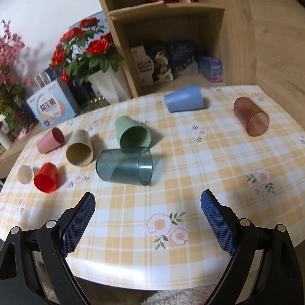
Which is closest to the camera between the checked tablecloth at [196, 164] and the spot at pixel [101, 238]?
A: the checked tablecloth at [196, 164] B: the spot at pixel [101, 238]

B

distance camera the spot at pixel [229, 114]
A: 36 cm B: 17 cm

A

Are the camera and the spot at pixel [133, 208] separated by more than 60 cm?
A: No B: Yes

A

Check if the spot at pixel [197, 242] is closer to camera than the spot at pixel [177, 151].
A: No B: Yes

B

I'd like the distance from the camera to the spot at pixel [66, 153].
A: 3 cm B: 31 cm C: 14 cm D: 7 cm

B

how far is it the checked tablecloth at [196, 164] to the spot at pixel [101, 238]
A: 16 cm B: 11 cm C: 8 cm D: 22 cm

D

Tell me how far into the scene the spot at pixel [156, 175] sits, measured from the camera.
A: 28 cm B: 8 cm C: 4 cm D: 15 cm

A

